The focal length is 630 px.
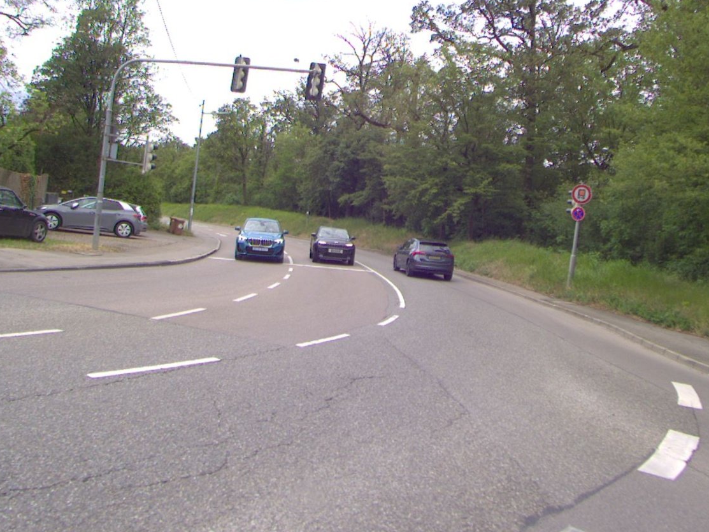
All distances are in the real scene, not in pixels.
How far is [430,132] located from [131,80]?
18353 millimetres

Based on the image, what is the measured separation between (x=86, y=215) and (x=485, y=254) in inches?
708

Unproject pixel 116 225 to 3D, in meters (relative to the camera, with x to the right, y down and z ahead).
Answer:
(-9.95, -1.65, 26.42)

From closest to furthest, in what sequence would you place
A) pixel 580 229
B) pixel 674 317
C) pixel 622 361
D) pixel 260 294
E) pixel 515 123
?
pixel 622 361 → pixel 260 294 → pixel 674 317 → pixel 580 229 → pixel 515 123

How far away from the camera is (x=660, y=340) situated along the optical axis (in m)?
12.0

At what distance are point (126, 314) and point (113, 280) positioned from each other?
4.34 meters

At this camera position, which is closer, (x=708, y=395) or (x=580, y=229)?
(x=708, y=395)

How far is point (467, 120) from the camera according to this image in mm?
39522

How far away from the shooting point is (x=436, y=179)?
37.6 metres

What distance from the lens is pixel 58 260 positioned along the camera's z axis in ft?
47.8

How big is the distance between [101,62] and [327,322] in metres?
30.3

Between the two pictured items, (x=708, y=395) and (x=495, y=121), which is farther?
(x=495, y=121)

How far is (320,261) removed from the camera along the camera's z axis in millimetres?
27488

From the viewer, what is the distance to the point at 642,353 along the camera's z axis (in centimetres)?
1091

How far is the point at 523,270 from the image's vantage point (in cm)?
2379

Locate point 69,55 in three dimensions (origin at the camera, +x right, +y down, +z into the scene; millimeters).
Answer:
(-15438, -10986, 33848)

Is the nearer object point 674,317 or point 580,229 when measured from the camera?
point 674,317

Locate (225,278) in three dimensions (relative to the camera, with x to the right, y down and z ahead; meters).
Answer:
(-3.30, 0.28, 16.10)

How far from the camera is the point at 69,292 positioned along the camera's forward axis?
34.5 ft

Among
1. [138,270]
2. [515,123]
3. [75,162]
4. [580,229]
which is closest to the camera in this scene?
[138,270]

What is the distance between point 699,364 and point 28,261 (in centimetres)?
1305

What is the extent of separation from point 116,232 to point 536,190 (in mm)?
28768

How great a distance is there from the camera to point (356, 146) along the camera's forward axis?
58611 millimetres
